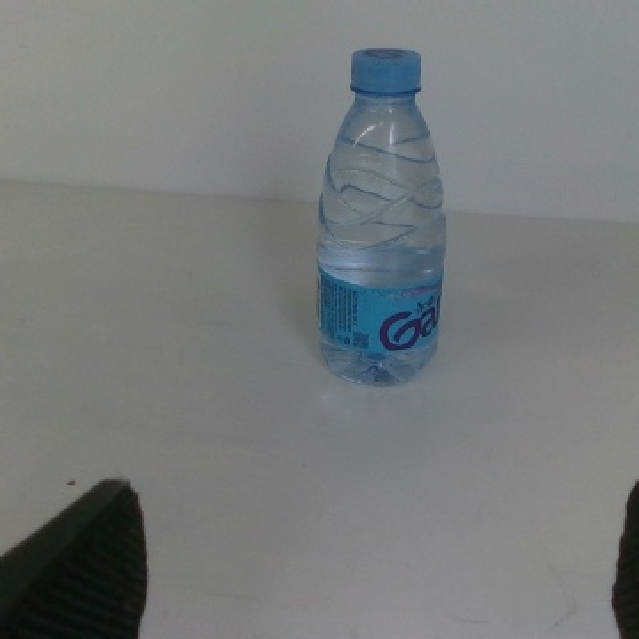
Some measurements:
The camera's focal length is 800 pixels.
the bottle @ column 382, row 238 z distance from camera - 15.0 inches
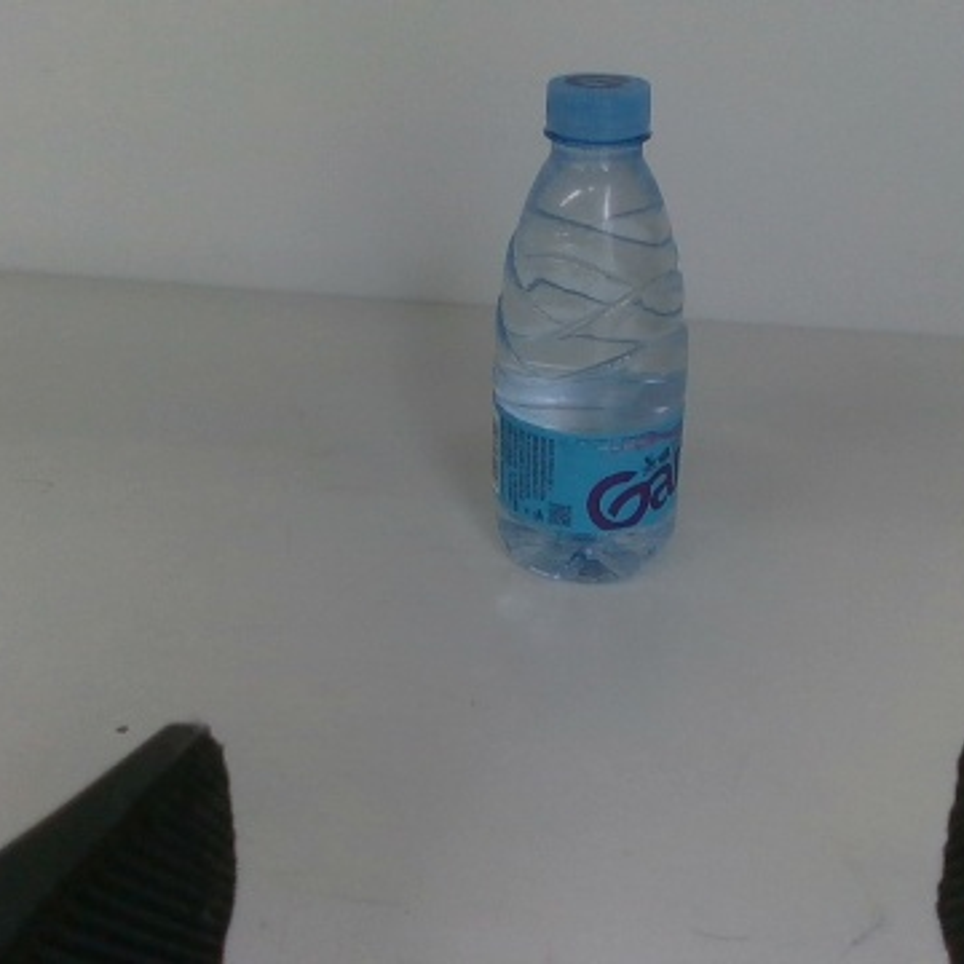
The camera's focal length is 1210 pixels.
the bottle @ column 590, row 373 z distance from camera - 15.1 inches
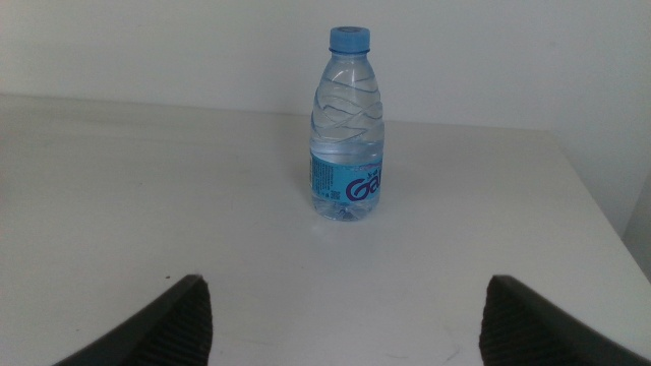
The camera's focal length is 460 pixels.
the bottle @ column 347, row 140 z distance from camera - 15.0 inches
